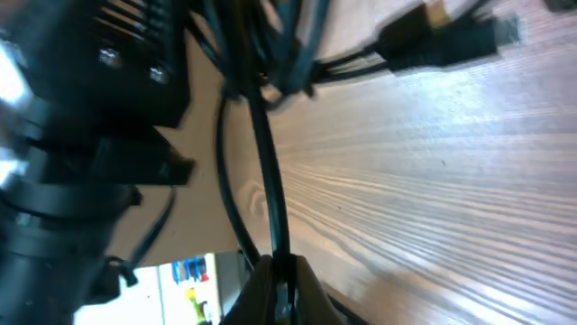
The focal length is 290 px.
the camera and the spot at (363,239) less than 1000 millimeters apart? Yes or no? yes
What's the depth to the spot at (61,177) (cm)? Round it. I'd estimate 9 centimeters.
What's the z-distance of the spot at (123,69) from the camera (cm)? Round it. 11 centimeters or so.
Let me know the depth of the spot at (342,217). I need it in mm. The camera is 467 millimeters from the spot at (342,217).
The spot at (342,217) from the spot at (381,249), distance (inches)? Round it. The distance is about 3 inches.
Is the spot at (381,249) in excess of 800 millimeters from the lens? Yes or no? no
